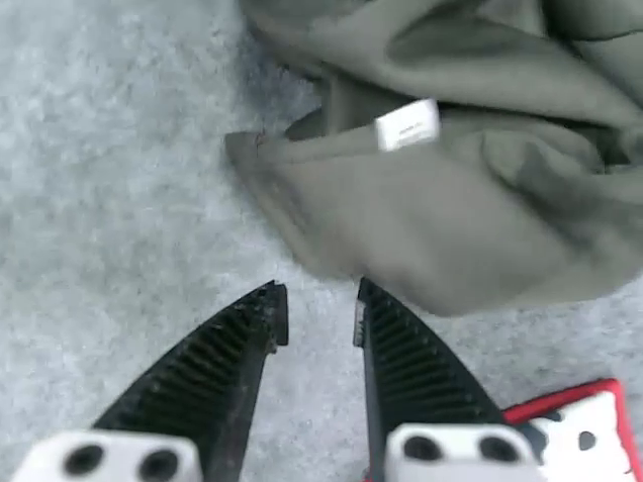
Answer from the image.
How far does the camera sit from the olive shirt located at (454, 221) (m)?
0.181 metres, roughly.
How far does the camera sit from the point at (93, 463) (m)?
0.073 metres, roughly.
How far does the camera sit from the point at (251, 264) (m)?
0.199 metres, roughly.
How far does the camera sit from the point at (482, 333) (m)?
0.217 metres, roughly.
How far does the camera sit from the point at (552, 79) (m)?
0.155 metres, roughly.
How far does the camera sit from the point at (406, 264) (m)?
0.182 metres, roughly.
